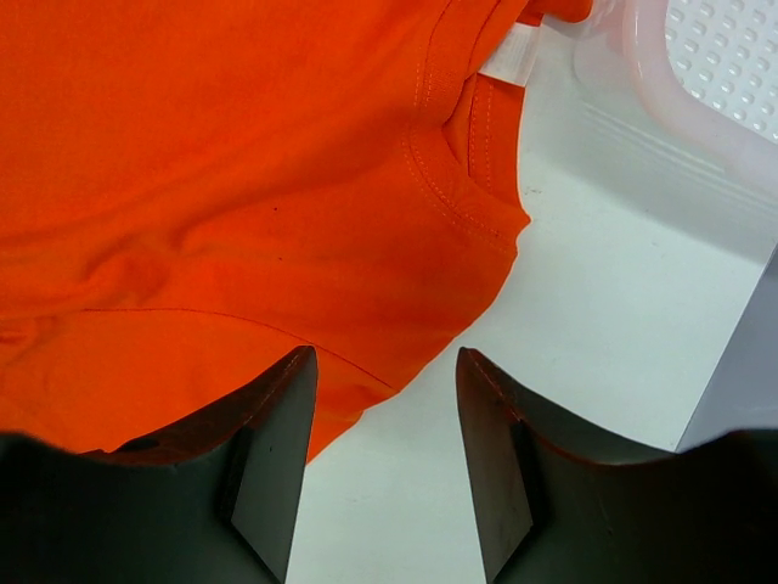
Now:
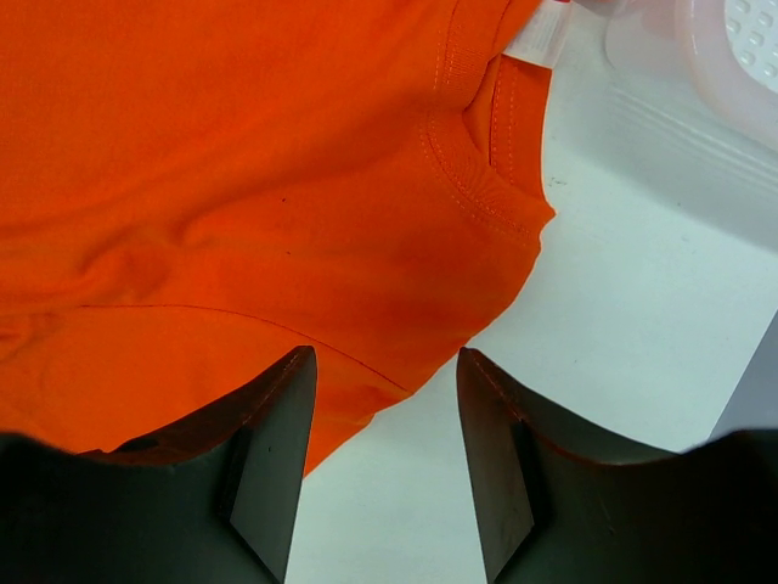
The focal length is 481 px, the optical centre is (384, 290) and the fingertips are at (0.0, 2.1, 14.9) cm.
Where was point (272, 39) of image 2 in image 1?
[265, 60]
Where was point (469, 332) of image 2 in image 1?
[452, 332]
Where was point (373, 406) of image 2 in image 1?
[362, 404]
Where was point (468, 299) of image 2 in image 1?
[450, 301]
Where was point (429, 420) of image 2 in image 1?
[415, 417]
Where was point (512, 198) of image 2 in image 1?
[490, 206]
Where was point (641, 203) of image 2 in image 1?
[612, 210]
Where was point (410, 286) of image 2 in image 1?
[396, 289]
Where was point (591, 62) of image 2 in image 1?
[562, 80]
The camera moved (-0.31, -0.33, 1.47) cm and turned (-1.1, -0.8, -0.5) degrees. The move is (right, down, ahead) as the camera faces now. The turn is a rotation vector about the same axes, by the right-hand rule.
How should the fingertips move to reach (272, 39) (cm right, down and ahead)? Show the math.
In image 1: (265, 60)
Lens distortion: small
Without the rotation = (265, 60) rotated by (1.1, 0.8, 0.5) degrees = (273, 48)
Shift in y = 48 - 39 = 9 px, too small to triangulate
Depth by eye ≈ 20.0 cm
Right of the camera = (x - centre x) · depth / focal length = (272 - 384) · 20.0 / 481 = -4.7 cm
Down from the camera = (y - centre y) · depth / focal length = (39 - 290) · 20.0 / 481 = -10.4 cm
From the fingertips = (right, down, depth) - fingertips = (-4.7, -10.4, 20.0) - (0.0, 2.1, 14.9) = (-4.7, -12.5, 5.1) cm
Would closing now pinch that exact spot? no
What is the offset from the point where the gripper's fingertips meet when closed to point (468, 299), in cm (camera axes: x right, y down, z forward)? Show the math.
In image 1: (450, 301)
Lens distortion: small
Without the rotation = (450, 301) rotated by (1.1, 0.8, 0.5) degrees = (457, 292)
Shift in x = 457 - 468 = -11 px
Pixels from centre = 457 - 384 = 73 px
Depth = (focal length · move right - pixels from centre · move ahead) / shift = (481 · (-0.31) - 73 · 1.47) / (-11) = (-149.11 - 107.31) / (-11) = -256.42 / (-11) = 23.3 cm
Right of the camera = (x - centre x) · depth / focal length = (468 - 384) · 23.3 / 481 = 4.1 cm
Down from the camera = (y - centre y) · depth / focal length = (299 - 290) · 23.3 / 481 = 0.4 cm
From the fingertips = (right, down, depth) - fingertips = (4.1, 0.4, 23.3) - (0.0, 2.1, 14.9) = (4.1, -1.7, 8.4) cm
Would closing now pinch that exact spot? no
